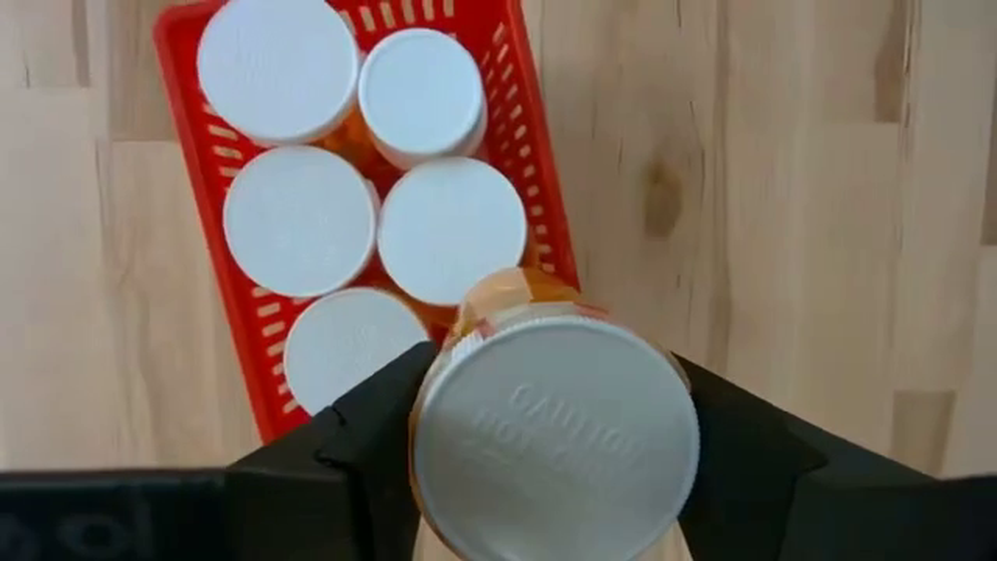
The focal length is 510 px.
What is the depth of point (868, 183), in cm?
23.1
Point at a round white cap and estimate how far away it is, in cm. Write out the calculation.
Position in the image: (452, 236)
Opposite edges: (387, 267), (511, 187)
Span in the image = sqrt((511 - 387)^2 + (267 - 187)^2) = 148 px
Real span: about 4.4 cm
Distance from the camera = focal length * real span / span in the image = 510 * 4.4 / 148 = 15.2 cm
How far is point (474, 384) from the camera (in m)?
0.073
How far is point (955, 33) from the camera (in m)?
0.228
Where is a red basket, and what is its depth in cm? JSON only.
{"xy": [257, 334], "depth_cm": 16.5}
